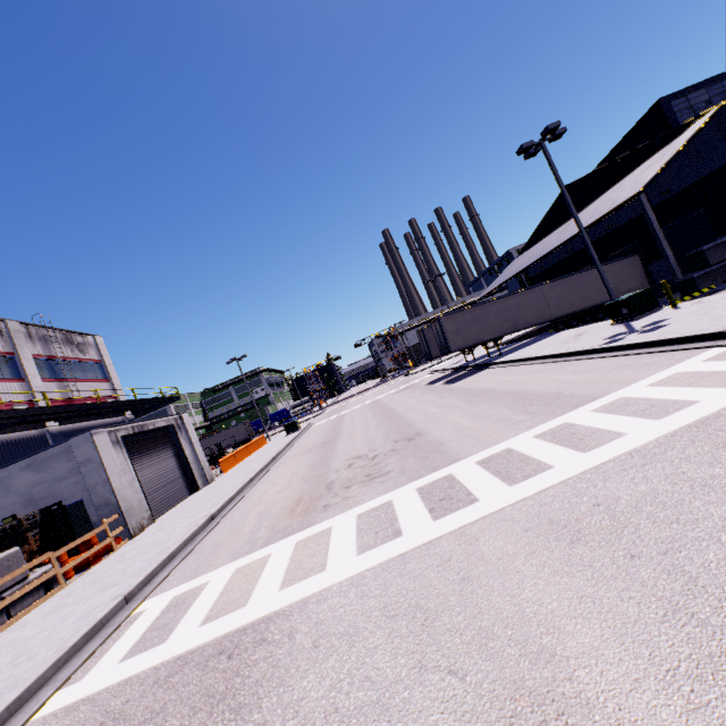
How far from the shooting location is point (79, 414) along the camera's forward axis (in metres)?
24.3

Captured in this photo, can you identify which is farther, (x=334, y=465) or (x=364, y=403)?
(x=364, y=403)

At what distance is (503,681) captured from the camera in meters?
2.91

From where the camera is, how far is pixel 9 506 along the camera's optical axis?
50.1 ft

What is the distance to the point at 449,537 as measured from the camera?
537 centimetres

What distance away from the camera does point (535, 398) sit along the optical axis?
36.3 ft

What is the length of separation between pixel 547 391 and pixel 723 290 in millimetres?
10383

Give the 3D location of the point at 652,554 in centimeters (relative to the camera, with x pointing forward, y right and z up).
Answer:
(351, 280, -185)

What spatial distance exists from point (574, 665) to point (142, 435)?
2163 cm

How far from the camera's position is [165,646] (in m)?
5.76

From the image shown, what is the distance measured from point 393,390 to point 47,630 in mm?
34008

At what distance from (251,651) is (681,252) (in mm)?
31042

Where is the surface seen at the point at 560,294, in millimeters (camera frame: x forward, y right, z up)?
(25953, 14153, 4907)

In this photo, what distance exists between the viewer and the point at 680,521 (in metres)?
3.78

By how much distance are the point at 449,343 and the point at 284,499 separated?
17220 mm

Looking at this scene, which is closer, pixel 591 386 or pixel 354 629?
pixel 354 629

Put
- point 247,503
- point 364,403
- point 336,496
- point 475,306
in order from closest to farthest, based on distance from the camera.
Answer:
point 336,496 < point 247,503 < point 475,306 < point 364,403

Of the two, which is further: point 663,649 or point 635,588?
point 635,588

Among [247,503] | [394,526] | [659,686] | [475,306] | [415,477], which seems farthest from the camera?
[475,306]

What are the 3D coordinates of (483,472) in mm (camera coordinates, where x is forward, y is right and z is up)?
(7199, 2396, -2171)

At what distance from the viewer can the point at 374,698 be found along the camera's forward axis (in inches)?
128

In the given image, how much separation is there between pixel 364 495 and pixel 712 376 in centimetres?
766

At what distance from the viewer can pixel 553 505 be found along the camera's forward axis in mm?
5047
